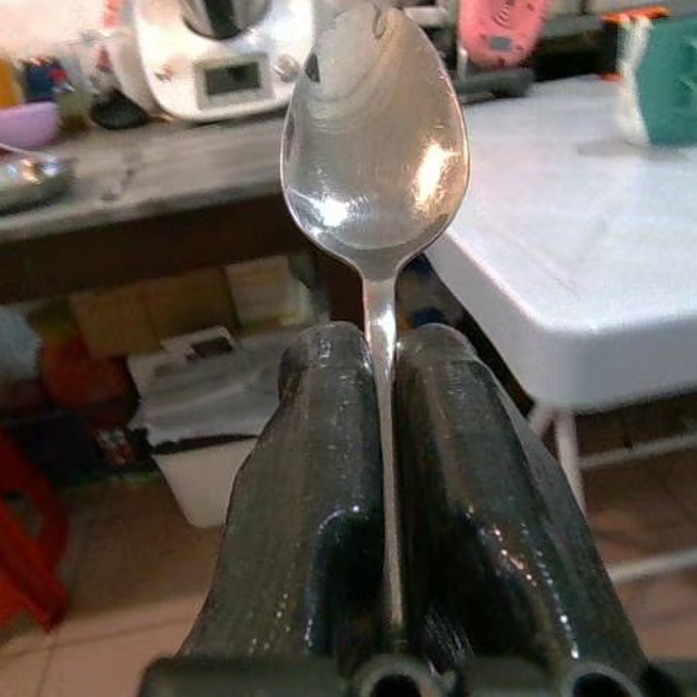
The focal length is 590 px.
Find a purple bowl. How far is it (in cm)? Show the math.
Location: (28, 127)
Edge pixels: (12, 108), (20, 146)
Size in pixels = sqrt((20 - 12)^2 + (146 - 108)^2) = 39 px
Actual size: about 6.3 cm
Depth = focal length * actual size / size in pixels = 590 * 6.3 / 39 = 95.3 cm
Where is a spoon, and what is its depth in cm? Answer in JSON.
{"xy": [372, 141], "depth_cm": 11.6}
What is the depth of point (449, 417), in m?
0.069
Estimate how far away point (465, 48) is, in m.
0.858
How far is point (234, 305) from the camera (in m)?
1.225
